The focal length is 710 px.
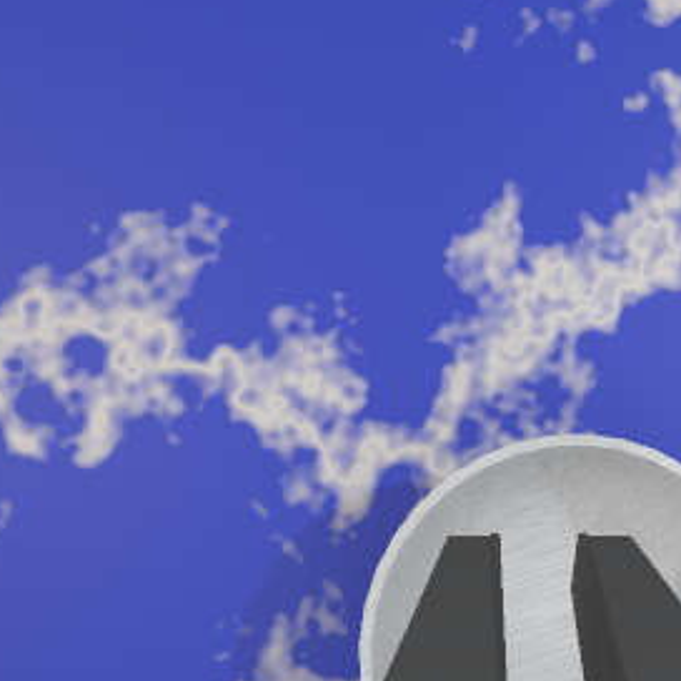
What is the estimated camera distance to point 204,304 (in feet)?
0.744

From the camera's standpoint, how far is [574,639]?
0.650 ft

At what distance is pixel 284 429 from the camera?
219 millimetres

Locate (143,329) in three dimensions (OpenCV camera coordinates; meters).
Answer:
(-0.056, -0.001, 0.226)

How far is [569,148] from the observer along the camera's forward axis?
0.749 feet

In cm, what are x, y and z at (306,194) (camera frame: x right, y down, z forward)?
(-0.9, -4.3, 23.1)

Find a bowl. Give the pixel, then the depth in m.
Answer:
[539, 607], 0.200 m

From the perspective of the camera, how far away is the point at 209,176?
0.765ft

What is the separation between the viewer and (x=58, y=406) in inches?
8.82

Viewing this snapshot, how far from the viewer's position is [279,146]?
0.233 meters

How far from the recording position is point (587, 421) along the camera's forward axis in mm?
213
